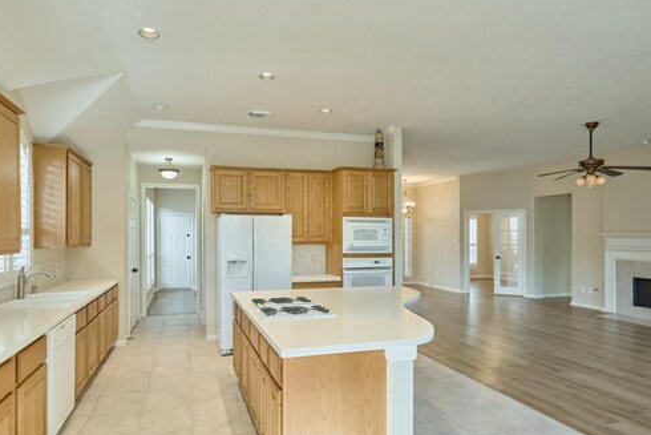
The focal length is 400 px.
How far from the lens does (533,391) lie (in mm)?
3716

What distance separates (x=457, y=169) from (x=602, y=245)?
9.82 ft

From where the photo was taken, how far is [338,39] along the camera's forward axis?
3.00 m

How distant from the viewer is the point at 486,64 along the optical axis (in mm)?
3575

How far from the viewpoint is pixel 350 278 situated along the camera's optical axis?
523cm

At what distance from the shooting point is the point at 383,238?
5.41 metres

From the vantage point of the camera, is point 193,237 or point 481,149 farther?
point 193,237

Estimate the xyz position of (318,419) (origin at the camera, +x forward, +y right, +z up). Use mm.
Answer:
(2026, -41, -1040)

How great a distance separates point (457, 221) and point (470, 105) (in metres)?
5.80

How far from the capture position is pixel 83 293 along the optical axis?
3.53m

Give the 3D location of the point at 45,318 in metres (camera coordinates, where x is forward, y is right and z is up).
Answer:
(2.45, -1.83, -0.66)

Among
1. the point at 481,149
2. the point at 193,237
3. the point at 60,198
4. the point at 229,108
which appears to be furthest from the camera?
the point at 193,237

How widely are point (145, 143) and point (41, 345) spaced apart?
337cm

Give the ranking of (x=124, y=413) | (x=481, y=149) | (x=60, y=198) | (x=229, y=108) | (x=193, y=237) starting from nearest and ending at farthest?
(x=124, y=413), (x=60, y=198), (x=229, y=108), (x=481, y=149), (x=193, y=237)

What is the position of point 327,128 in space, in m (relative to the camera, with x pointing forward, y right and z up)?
(5.47, 0.01, 1.18)

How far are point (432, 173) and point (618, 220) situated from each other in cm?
356

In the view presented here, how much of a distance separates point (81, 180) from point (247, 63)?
2.50 meters

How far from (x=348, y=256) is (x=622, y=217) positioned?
5.32 meters

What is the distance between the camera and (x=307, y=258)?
5.67 meters

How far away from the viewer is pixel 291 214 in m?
5.26

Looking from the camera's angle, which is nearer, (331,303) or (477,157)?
(331,303)

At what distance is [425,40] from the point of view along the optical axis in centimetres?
309

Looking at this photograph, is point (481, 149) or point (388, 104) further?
point (481, 149)
